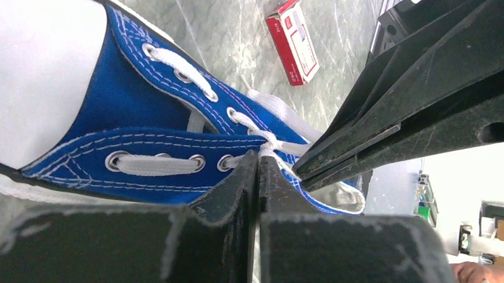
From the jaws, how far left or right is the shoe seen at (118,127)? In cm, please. 5.4 cm left
